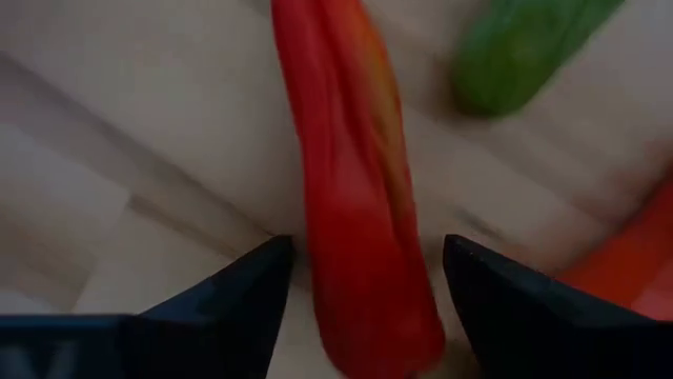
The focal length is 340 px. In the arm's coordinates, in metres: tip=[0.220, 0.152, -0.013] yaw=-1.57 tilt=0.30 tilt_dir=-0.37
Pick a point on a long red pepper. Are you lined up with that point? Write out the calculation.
Long red pepper: at (358, 211)
Spot straight below the gripper: (370, 251)
Gap right in the image ≈ -0.009 m
Gap up in the image ≈ 0.017 m
Image right, in the arm's axes = (cos(yaw), sin(yaw)) = (cos(-1.57), sin(-1.57)) = (0.001, -1.000)
Image up, in the arm's axes = (-sin(yaw), cos(yaw)) = (1.000, 0.001)
Move = gap right × image right + gap up × image up = -0.009 × (0.001, -1.000) + 0.017 × (1.000, 0.001) = (0.017, 0.009) m
New position = tip + move = (0.220, 0.152) + (0.017, 0.009) = (0.237, 0.161) m
Distance to move = √(0.017² + 0.009²) = 0.019 m
Lined up (within 0.02 m)? 0.019 < 0.02, so yes
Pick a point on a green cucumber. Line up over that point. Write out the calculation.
Green cucumber: at (522, 47)
Spot straight below the gripper: (370, 251)
Gap right in the image ≈ 0.035 m
Gap up in the image ≈ 0.058 m
Image right, in the arm's axes = (cos(yaw), sin(yaw)) = (cos(-1.57), sin(-1.57)) = (0.001, -1.000)
Image up, in the arm's axes = (-sin(yaw), cos(yaw)) = (1.000, 0.001)
Move = gap right × image right + gap up × image up = 0.035 × (0.001, -1.000) + 0.058 × (1.000, 0.001) = (0.058, -0.035) m
New position = tip + move = (0.220, 0.152) + (0.058, -0.035) = (0.278, 0.117) m
Distance to move = √(0.058² + (-0.035)²) = 0.068 m
Lined up before moving (within 0.02 m)? 0.068 ≥ 0.02, so no
